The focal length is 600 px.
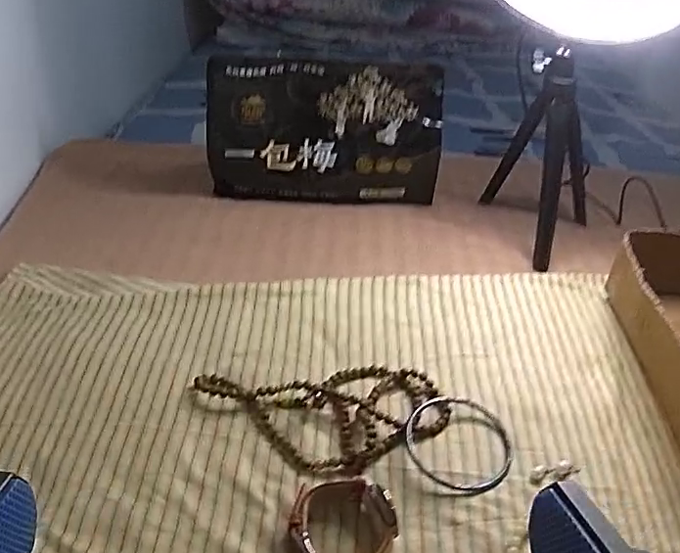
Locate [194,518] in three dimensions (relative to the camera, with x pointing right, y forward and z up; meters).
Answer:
(-0.079, 0.309, -0.134)

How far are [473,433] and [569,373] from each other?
0.103m

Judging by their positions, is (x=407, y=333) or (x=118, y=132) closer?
(x=407, y=333)

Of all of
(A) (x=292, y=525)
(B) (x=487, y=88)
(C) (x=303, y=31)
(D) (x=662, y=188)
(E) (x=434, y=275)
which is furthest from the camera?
(C) (x=303, y=31)

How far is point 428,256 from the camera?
0.545 m

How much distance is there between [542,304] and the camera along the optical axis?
488 millimetres

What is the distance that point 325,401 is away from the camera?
390mm

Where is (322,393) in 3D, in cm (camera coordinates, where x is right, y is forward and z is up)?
(-1.1, 38.4, -7.5)

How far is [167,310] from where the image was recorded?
17.97 inches

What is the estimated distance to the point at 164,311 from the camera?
1.490 feet

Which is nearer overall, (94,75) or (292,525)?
(292,525)

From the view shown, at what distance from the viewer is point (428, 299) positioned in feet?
1.596

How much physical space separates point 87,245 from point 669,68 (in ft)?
6.166

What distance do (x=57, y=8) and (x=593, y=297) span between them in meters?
0.677

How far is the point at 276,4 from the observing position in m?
1.164

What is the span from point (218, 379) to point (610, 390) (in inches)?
11.09

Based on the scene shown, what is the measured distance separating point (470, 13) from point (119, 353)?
1095mm

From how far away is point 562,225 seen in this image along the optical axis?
24.29 inches

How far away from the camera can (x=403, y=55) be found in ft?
3.912

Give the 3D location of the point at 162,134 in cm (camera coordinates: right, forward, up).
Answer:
(-24.4, 80.5, 20.2)

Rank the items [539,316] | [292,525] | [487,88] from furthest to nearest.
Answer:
[487,88] → [539,316] → [292,525]

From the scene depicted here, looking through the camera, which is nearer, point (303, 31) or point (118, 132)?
point (118, 132)

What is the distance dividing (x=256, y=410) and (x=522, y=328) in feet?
0.723
